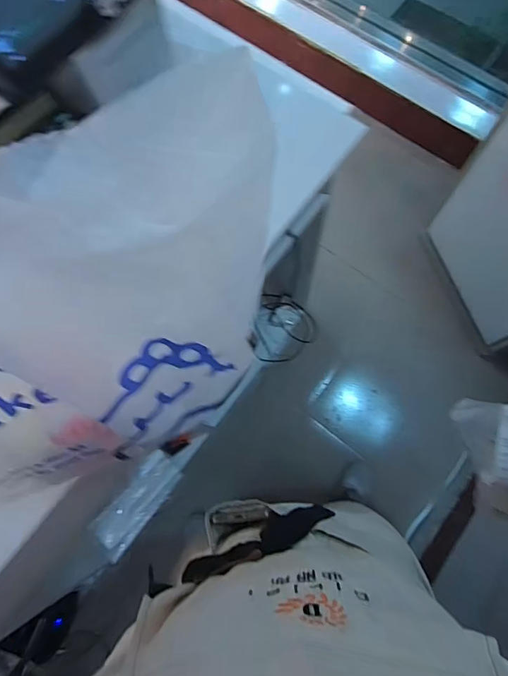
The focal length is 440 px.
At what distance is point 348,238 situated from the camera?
4.865 feet

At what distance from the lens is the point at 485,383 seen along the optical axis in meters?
1.317

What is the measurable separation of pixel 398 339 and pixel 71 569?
112.5 cm

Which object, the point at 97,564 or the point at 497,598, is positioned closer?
the point at 497,598

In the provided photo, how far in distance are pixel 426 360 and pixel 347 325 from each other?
0.280 metres

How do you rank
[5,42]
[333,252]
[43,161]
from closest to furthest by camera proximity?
[43,161]
[5,42]
[333,252]

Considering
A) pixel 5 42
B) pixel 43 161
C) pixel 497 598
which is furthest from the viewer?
pixel 497 598

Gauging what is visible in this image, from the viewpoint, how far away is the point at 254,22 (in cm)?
141.8

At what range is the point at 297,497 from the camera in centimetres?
151.9

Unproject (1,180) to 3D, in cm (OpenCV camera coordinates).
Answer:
(-10.3, -6.5, 17.9)

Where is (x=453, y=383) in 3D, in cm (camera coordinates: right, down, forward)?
(62.2, 14.0, 136.6)

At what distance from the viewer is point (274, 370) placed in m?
1.559

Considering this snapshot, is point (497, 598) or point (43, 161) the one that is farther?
point (497, 598)

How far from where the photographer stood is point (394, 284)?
1.442 meters

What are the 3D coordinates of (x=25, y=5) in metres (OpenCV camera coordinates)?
(-0.210, -0.306, 0.393)

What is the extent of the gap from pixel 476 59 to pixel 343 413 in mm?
1367

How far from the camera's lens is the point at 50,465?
0.349 m

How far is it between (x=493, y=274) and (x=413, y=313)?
28.2 centimetres

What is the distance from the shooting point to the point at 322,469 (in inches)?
56.32

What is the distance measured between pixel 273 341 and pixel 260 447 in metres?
0.480

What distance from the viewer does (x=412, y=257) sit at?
1.425 metres

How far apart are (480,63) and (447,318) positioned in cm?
99.2
